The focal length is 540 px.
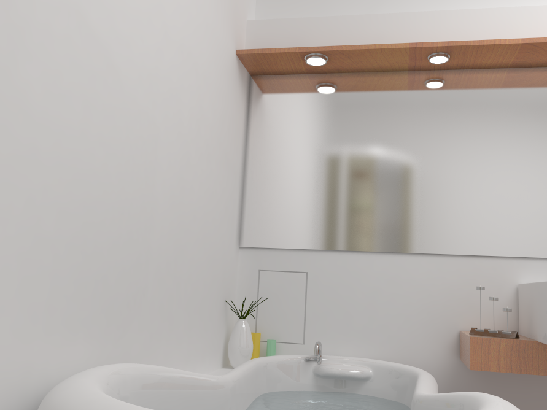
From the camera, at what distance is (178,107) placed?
1.92m

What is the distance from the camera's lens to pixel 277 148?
271cm

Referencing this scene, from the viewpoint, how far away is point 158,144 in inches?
69.8

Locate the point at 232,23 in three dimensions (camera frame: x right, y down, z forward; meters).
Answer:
(-0.19, -0.83, 2.49)

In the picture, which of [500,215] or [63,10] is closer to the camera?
[63,10]

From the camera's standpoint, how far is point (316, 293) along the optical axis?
256cm

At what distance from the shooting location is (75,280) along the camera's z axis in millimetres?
1340

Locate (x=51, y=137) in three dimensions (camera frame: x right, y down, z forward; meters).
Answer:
(-0.50, -0.15, 1.24)

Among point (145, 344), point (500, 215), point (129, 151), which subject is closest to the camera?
point (129, 151)

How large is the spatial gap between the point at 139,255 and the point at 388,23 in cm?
165

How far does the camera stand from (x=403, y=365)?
7.30ft

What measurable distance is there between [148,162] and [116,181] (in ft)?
0.68

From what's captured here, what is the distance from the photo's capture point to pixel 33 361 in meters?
1.20

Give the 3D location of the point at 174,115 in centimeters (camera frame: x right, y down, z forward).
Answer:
(-34, -31, 189)

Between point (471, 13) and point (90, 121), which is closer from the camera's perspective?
point (90, 121)

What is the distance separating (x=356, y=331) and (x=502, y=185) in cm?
94

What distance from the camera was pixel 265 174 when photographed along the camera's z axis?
2.70m

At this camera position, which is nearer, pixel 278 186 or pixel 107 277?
pixel 107 277

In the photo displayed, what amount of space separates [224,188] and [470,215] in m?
1.12

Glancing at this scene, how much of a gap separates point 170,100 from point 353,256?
3.84 ft

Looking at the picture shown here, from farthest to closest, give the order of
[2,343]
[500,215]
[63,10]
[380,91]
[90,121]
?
[380,91] → [500,215] → [90,121] → [63,10] → [2,343]

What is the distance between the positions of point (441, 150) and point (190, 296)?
1337 millimetres

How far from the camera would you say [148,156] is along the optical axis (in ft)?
5.58
